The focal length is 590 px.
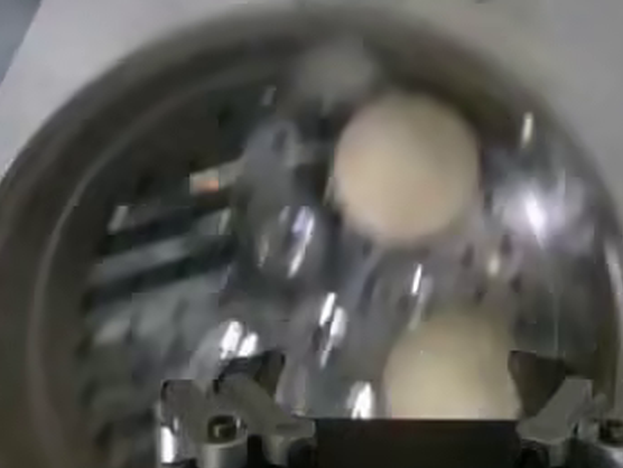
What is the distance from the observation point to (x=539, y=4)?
18.88 inches

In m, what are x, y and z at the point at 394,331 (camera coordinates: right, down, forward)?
(0.045, 0.052, 0.318)

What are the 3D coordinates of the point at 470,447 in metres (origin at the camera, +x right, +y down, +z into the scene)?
(0.041, 0.055, 0.150)

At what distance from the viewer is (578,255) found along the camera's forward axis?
28.0cm

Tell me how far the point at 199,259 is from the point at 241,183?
0.045 m

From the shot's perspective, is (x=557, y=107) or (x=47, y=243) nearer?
(x=47, y=243)

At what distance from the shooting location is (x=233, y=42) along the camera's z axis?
249 mm

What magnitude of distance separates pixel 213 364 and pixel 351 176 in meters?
0.121

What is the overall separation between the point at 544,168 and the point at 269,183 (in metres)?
0.141

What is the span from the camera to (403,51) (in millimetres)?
269

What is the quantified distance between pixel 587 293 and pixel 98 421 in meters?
0.253

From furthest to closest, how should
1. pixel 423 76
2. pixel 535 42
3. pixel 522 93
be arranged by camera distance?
1. pixel 535 42
2. pixel 423 76
3. pixel 522 93

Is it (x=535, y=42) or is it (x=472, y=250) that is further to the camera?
(x=535, y=42)

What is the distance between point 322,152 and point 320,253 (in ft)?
0.178

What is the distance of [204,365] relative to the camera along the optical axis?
31.5 centimetres

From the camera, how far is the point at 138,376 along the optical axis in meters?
0.314

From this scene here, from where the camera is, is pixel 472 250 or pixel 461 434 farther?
pixel 472 250

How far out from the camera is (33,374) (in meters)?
0.294

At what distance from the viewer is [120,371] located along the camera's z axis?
1.028 ft

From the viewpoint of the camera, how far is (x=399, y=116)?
292 mm

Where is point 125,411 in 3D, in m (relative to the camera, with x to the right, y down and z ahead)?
(-0.094, 0.090, 0.314)

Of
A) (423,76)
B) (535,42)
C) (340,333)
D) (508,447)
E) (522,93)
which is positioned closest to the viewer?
(508,447)
